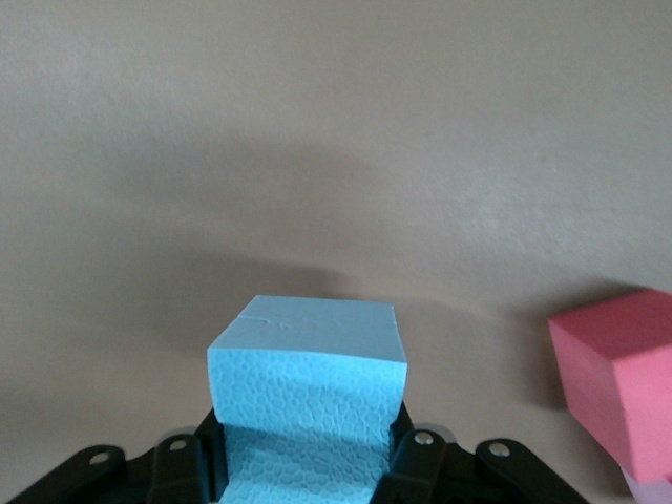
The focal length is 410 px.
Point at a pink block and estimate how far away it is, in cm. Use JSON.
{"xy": [612, 345], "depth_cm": 18.1}
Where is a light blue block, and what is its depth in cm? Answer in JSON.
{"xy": [307, 372], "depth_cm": 12.2}
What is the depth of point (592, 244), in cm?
21.9
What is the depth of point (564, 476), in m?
0.242
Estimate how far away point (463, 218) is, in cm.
21.9
